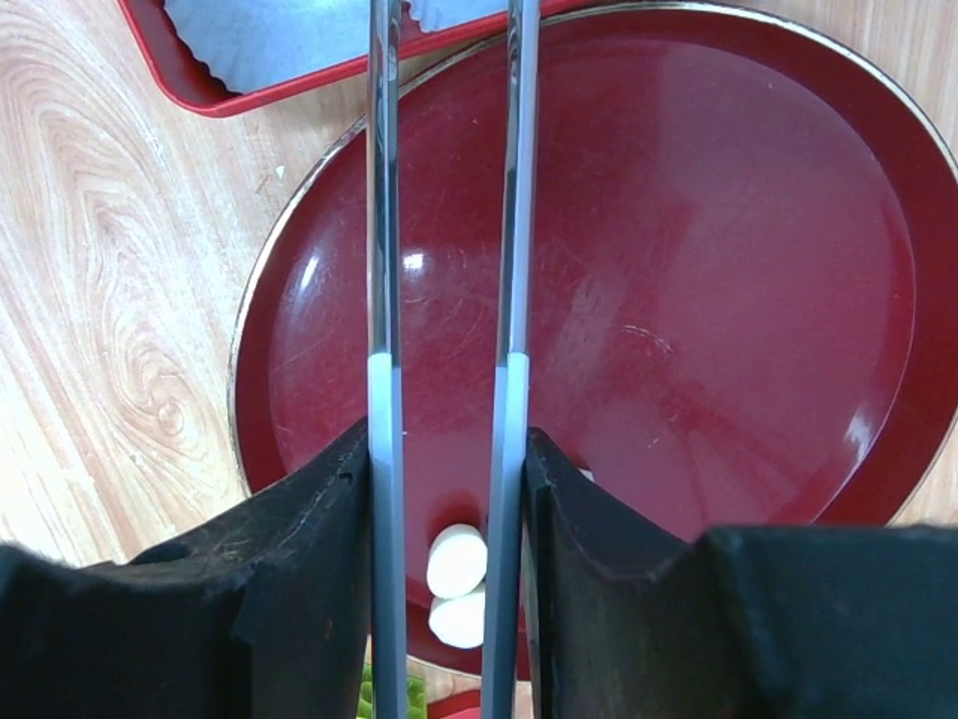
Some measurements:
In a straight line, how far is the dark red plate near (758, 268) from the fingertips, in metres? Answer in JSON.
=> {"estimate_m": 0.173}
Find the left/right offset of the red tray near (189, 96) relative to the tips of the gripper. Use metres. Answer in JSON. Use signs: + is right.
=> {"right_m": -0.068}
gripper pushed 0.037 metres where it points... still short of the red tray near (189, 96)? Answer in JSON.
=> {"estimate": true}
